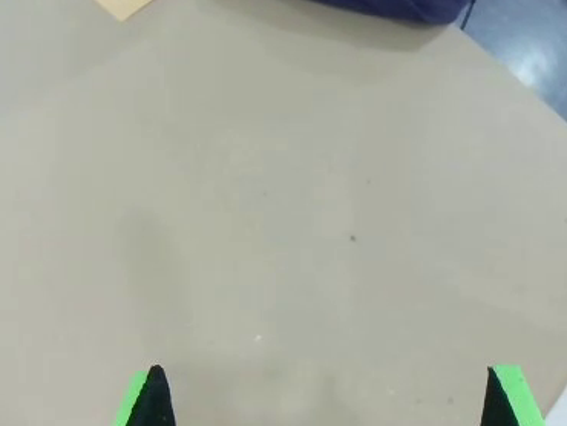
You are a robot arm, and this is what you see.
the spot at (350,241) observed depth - 447 millimeters
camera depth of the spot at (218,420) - 392 millimeters
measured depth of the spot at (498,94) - 514 millimeters
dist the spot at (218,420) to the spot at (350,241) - 176 millimeters
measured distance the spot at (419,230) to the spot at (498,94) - 175 millimeters
